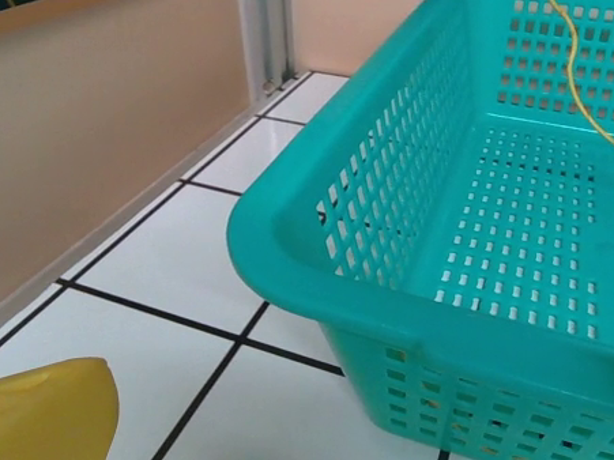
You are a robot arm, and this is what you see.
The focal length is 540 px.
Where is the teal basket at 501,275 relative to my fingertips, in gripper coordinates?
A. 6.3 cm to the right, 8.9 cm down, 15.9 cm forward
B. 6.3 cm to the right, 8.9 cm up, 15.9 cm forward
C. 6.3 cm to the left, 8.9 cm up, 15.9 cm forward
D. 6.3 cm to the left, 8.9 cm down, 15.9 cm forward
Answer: A
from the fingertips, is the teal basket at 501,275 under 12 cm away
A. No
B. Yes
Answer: A
